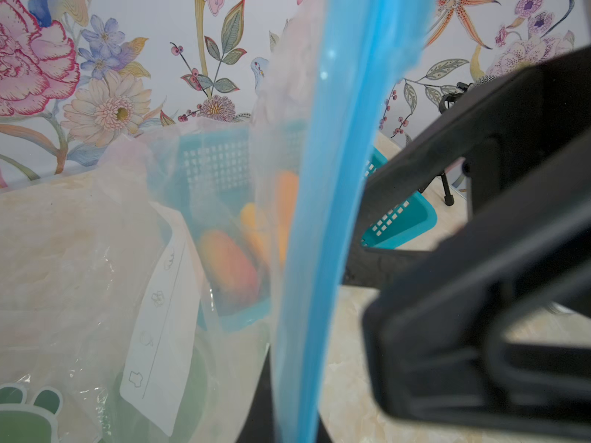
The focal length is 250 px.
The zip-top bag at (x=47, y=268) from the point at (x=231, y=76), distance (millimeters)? 418 millimeters
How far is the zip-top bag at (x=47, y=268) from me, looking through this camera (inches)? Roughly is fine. 12 inches
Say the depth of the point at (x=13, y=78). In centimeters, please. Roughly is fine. 29 centimeters
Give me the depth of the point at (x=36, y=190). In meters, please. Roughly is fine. 0.35 meters
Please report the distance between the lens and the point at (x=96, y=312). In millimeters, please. 286 millimeters
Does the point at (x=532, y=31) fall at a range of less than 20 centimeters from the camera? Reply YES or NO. NO
